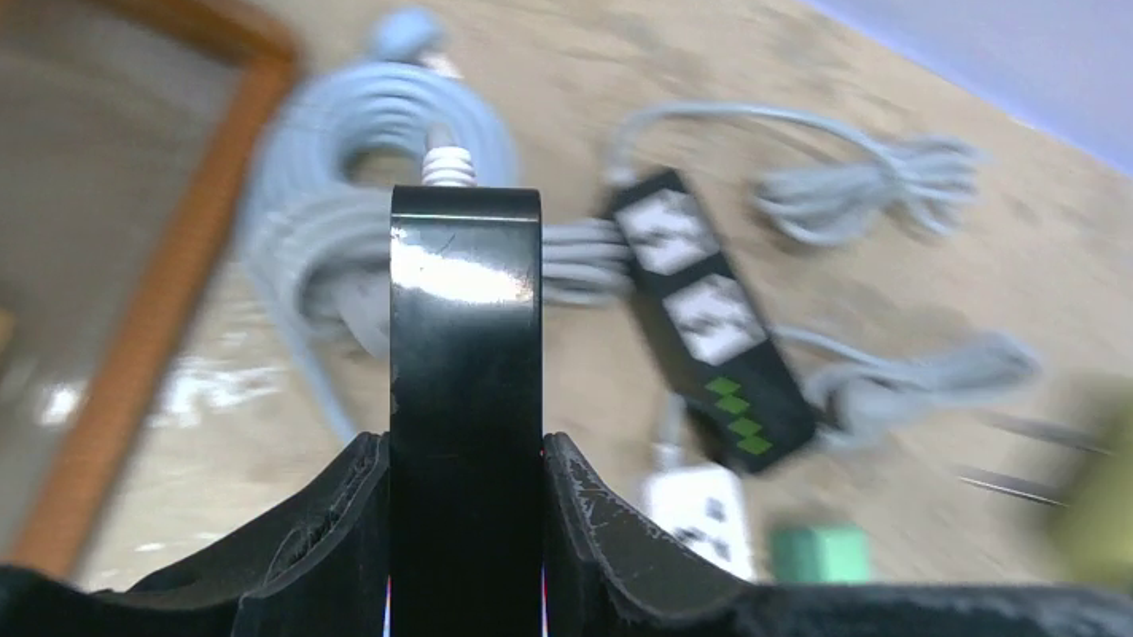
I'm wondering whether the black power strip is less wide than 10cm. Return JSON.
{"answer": true}
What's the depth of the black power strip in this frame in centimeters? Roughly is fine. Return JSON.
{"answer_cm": 34}
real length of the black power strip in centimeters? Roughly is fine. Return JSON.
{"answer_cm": 15}
